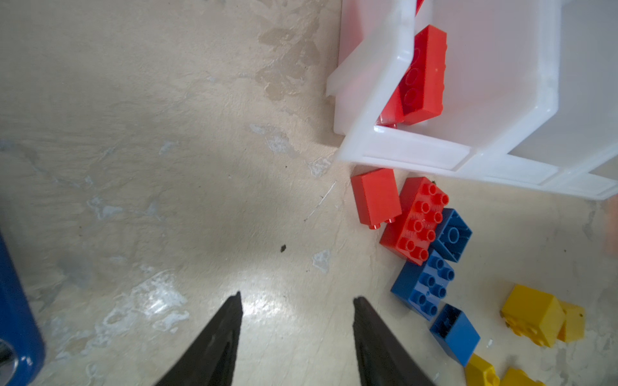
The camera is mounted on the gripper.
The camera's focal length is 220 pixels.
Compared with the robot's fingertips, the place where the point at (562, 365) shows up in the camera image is lower.
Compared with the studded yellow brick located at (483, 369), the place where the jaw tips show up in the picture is higher.
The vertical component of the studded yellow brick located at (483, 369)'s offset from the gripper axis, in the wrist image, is 152 mm down.
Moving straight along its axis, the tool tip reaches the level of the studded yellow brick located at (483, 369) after 49 mm.
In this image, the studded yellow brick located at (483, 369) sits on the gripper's right.
